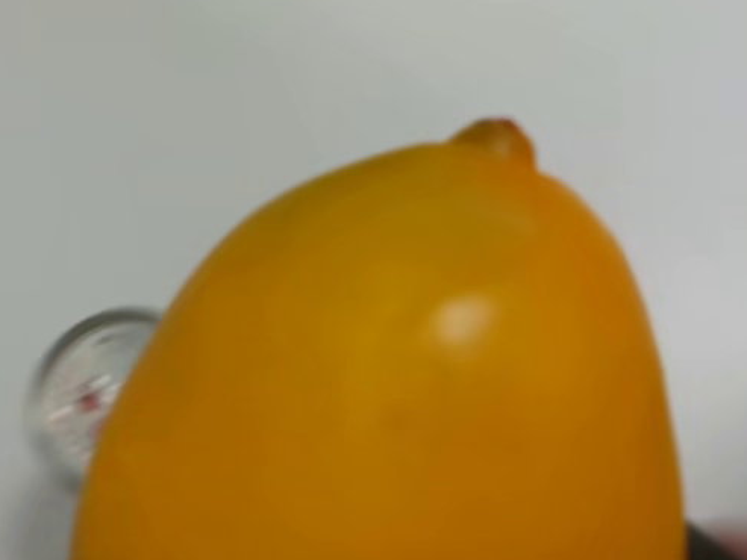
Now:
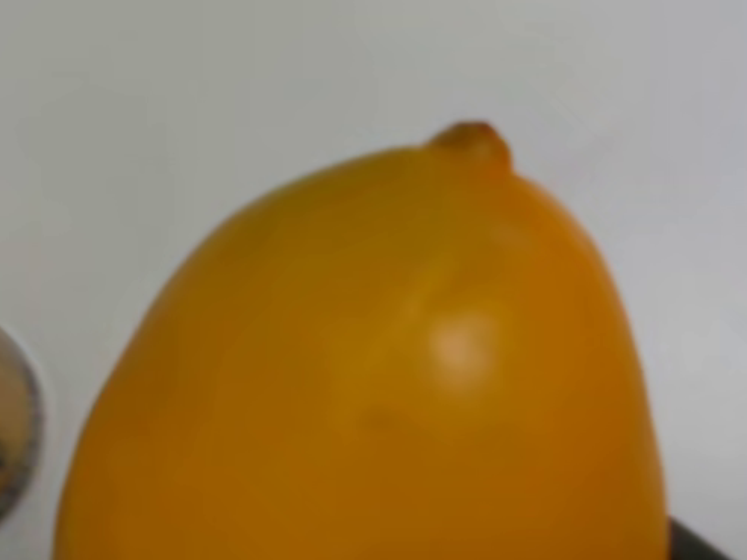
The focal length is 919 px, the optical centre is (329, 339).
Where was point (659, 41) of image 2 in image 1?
[589, 88]
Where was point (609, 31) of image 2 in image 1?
[556, 92]
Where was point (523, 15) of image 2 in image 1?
[498, 102]
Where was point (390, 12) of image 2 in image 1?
[416, 128]
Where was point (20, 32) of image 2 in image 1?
[206, 214]
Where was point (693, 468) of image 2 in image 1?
[690, 340]
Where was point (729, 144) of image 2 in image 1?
[654, 137]
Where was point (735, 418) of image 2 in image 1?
[708, 302]
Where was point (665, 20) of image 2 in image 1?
[589, 74]
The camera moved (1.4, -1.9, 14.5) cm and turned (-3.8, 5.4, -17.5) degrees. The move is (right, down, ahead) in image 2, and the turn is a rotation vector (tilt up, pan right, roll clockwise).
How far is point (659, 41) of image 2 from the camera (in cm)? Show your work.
Match in image 1: (589, 88)
Lens distortion: small
Without the rotation = (589, 88) rotated by (3.8, -5.4, 17.5) degrees = (574, 106)
Disparity in x = 574 - 659 = -85 px
Pixels from centre = 574 - 329 = 245 px
Depth = (focal length * move right - pixels from centre * move ahead) / disparity = (919 * 1.4 - 245 * 14.5) / (-85) = (1286.6 - 3552.5) / (-85) = -2265.9 / (-85) = 26.7 cm
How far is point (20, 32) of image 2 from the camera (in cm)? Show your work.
Match in image 1: (206, 214)
Lens distortion: small
Without the rotation = (206, 214) rotated by (3.8, -5.4, 17.5) degrees = (170, 104)
Disparity in x = 170 - 20 = 150 px
Pixels from centre = 170 - 329 = -159 px
Depth = (focal length * move right - pixels from centre * move ahead) / disparity = (919 * 1.4 - (-159) * 14.5) / 150 = (1286.6 - (-2305.5)) / 150 = 3592.1 / 150 = 23.9 cm
